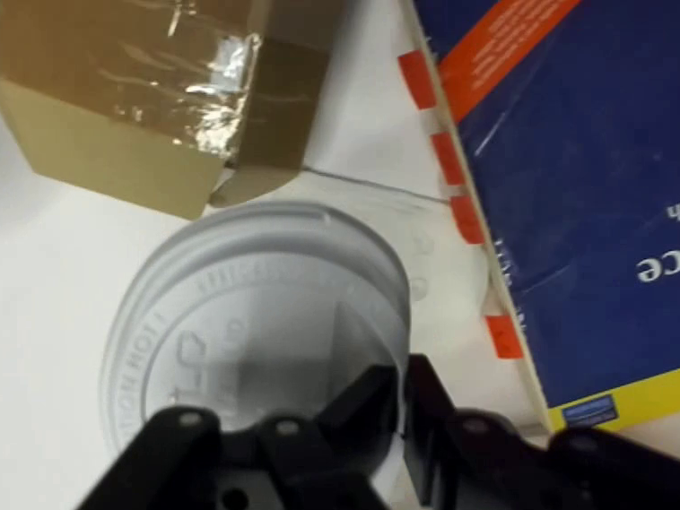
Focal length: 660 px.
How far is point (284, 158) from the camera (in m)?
0.302
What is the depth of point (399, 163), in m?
0.339
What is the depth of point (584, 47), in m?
0.268
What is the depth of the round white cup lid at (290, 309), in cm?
17.2
